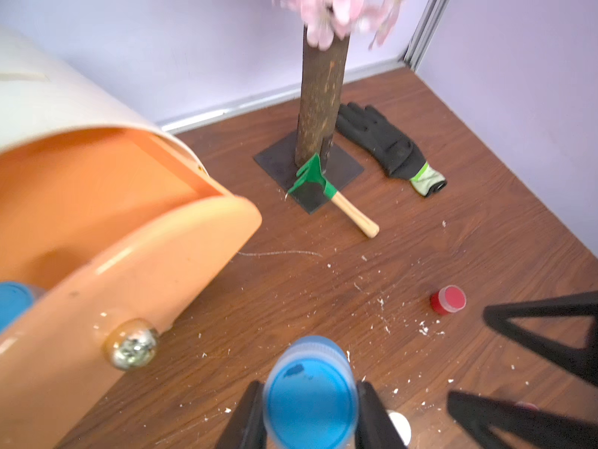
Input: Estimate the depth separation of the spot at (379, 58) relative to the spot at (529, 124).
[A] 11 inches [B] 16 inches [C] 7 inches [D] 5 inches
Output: D
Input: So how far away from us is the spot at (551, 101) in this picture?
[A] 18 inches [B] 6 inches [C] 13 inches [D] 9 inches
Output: A
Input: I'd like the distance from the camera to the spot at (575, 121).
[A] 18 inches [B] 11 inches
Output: A
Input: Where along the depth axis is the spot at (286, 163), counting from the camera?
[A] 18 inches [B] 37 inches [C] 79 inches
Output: A
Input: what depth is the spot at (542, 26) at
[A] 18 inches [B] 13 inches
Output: A
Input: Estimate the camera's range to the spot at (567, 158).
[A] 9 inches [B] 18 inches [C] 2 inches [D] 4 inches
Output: B
